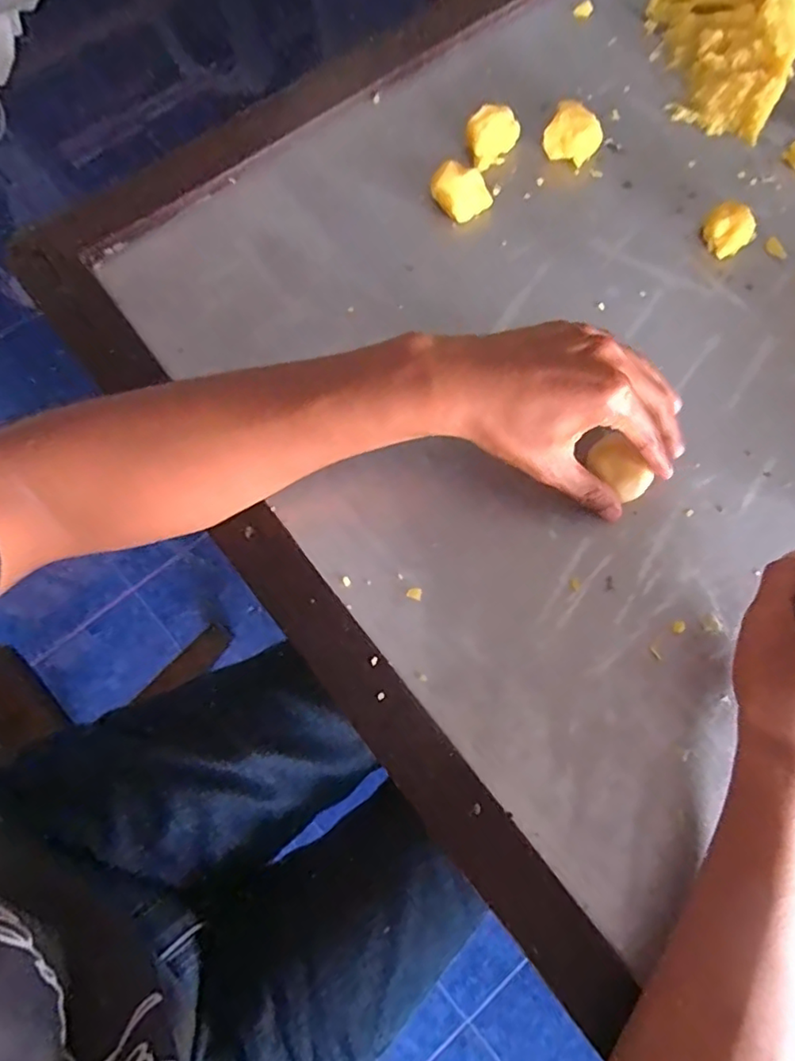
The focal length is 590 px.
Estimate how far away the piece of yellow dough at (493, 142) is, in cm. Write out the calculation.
Endpoints: (484, 104), (484, 171)
True size ≈ 4.7 cm
Size in the image = 171 − 104 = 67 px
Distance = focal length × true size / size in the image = 590 × 4.7 / 67 = 41.4 cm
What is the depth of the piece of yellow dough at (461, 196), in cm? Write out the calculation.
Endpoints: (442, 164), (478, 216)
True size ≈ 4.3 cm
Size in the image = √((478 − 442)² + (216 − 164)²) = 63 px
Distance = focal length × true size / size in the image = 590 × 4.3 / 63 = 40.3 cm
